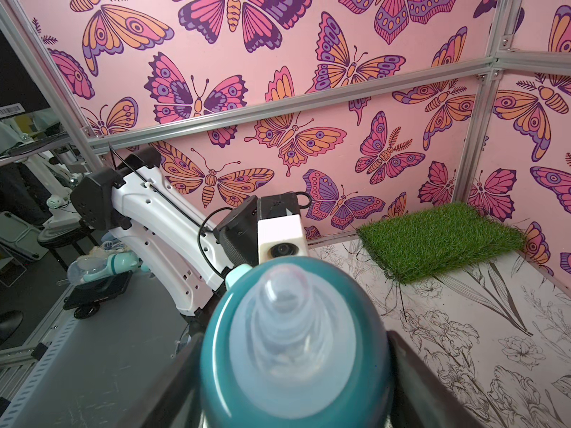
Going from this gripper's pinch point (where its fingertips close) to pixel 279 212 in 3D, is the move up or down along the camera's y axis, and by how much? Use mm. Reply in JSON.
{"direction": "up", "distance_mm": 50}

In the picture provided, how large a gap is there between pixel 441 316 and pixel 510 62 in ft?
1.80

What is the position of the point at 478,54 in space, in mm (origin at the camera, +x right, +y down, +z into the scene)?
(474, -365, 565)

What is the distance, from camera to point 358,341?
0.07m

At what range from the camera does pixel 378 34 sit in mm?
534

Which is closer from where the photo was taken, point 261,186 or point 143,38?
point 143,38

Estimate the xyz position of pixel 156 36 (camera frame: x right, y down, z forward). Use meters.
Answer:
(-0.273, -0.352, 0.517)

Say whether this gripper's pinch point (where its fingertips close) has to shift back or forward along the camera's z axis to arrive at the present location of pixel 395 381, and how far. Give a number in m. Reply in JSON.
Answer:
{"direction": "back", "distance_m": 0.030}

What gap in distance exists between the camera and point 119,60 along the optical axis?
536 mm

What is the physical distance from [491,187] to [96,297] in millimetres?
1166

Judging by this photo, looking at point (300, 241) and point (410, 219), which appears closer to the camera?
point (300, 241)

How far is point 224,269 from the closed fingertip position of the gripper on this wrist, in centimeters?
23.7

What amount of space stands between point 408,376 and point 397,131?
0.70 m

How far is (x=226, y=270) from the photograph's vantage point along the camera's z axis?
0.32 metres

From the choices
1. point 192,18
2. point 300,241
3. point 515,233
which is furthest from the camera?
point 515,233

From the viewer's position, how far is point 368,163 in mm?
703

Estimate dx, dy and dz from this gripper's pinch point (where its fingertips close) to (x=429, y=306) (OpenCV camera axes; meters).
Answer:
(0.319, 0.144, 0.434)

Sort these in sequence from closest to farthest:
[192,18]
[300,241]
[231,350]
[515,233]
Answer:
[231,350], [300,241], [192,18], [515,233]

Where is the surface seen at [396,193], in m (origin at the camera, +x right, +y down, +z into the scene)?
(0.360, -0.064, 0.766)

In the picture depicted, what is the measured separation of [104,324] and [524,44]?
1.19 metres

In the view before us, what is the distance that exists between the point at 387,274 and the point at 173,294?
0.49m

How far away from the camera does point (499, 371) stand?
0.42 meters

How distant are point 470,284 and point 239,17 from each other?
0.76m

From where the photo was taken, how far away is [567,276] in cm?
51.1

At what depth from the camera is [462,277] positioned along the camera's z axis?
1.856ft

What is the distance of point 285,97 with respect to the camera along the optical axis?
1.948 ft

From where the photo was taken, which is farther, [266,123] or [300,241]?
[266,123]
